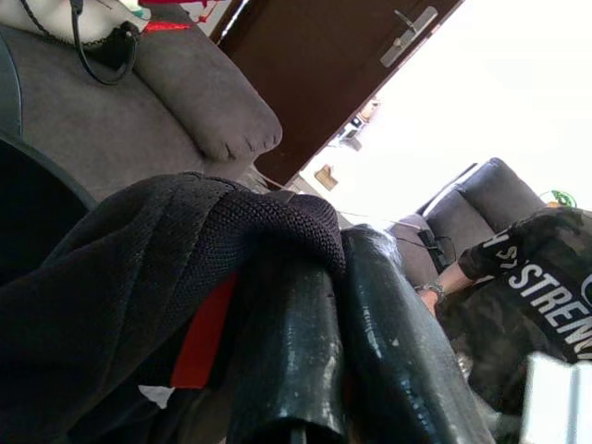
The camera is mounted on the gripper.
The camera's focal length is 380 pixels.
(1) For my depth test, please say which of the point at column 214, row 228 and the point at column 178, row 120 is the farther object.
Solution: the point at column 178, row 120
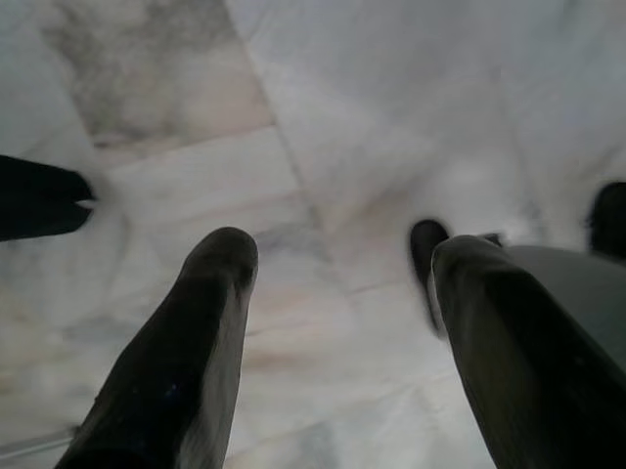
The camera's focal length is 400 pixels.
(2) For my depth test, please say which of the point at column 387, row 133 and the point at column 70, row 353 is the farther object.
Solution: the point at column 70, row 353
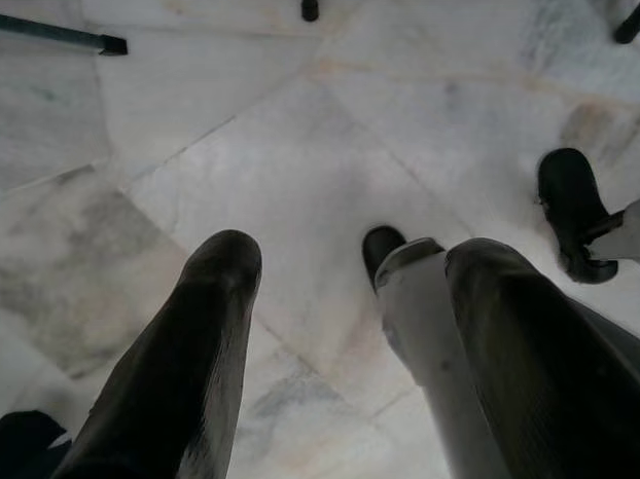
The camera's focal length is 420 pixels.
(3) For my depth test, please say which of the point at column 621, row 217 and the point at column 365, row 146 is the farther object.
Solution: the point at column 365, row 146
